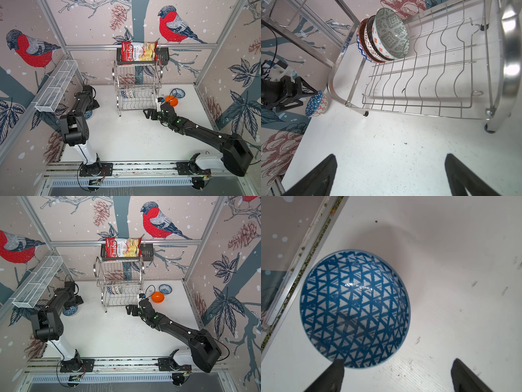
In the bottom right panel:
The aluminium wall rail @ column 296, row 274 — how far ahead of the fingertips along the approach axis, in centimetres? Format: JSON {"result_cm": 17.4}
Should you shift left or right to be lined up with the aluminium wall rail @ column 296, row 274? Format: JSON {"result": "left"}
